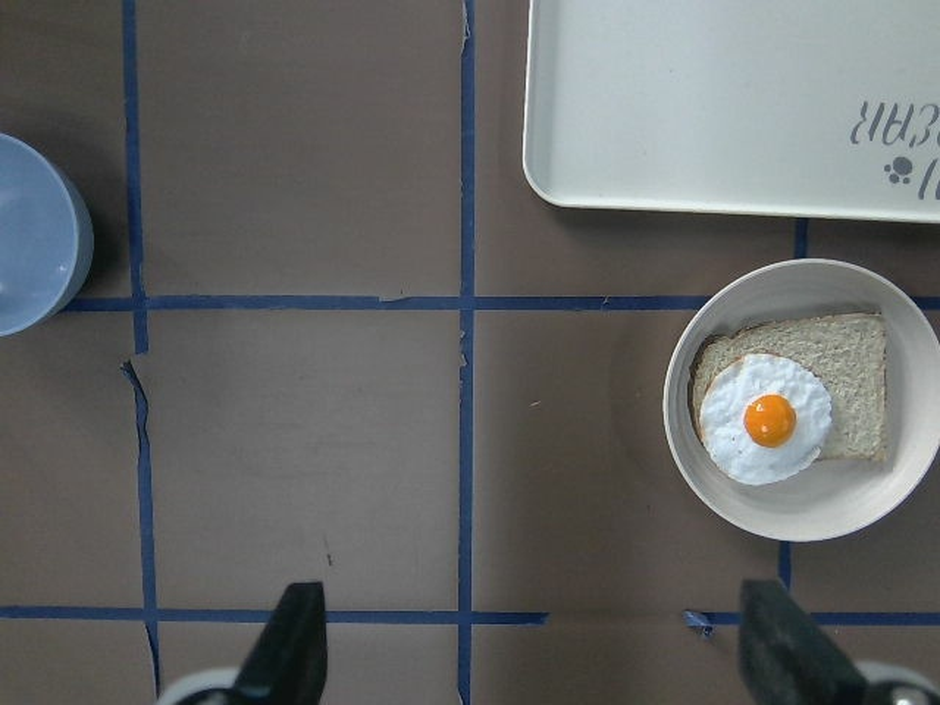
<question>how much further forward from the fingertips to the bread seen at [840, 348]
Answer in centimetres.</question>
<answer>32.0 cm</answer>
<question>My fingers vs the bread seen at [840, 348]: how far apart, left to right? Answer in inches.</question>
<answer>9.7 in right</answer>
